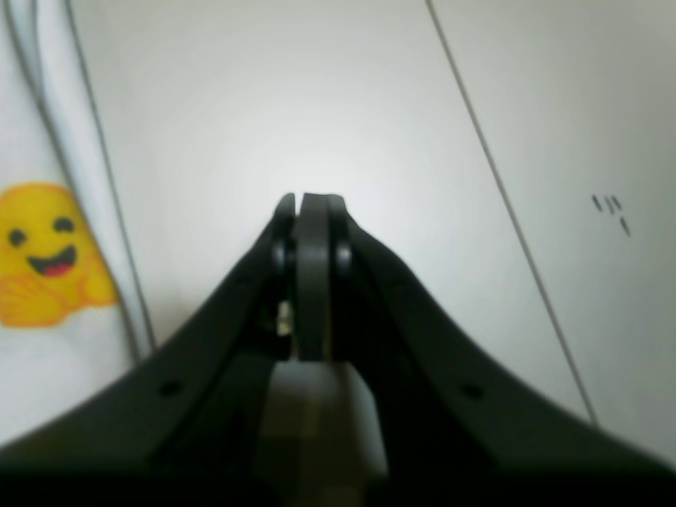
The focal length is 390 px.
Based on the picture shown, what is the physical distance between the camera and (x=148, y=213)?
0.123m

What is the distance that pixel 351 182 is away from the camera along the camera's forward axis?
13.2 centimetres

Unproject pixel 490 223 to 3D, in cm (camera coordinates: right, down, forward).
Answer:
(5.3, -1.0, 13.8)

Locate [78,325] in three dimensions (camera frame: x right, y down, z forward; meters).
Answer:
(-0.082, 0.023, 0.117)

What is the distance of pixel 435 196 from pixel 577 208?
0.172 feet

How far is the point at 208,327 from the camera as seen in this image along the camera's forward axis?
70 millimetres

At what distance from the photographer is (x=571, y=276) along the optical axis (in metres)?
0.141

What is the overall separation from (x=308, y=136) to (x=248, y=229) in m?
0.037

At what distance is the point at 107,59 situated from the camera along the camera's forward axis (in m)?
0.123

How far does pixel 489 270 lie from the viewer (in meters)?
0.137

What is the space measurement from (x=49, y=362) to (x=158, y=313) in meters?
0.036

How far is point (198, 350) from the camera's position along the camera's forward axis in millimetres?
65

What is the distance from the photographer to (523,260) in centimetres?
13.8

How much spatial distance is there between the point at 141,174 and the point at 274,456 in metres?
0.098

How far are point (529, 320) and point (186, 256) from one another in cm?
11.9

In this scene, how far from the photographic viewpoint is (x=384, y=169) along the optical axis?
13.4 cm

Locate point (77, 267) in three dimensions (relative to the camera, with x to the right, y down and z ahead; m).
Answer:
(-0.083, 0.005, 0.118)

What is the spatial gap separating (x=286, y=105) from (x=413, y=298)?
8.4 cm
